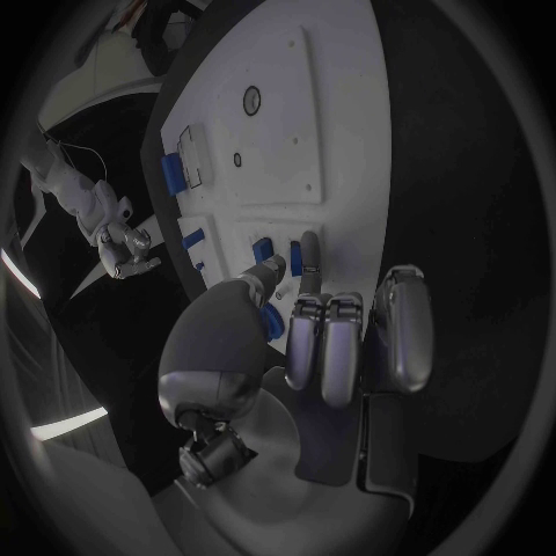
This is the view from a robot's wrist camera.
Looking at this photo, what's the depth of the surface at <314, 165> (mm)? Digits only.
101
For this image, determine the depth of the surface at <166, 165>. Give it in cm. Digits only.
20.2
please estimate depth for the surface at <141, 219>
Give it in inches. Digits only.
44.7
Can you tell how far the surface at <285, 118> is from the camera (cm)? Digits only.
9.5
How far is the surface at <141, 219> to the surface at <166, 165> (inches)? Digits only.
58.8
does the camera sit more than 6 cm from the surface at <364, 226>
Yes.
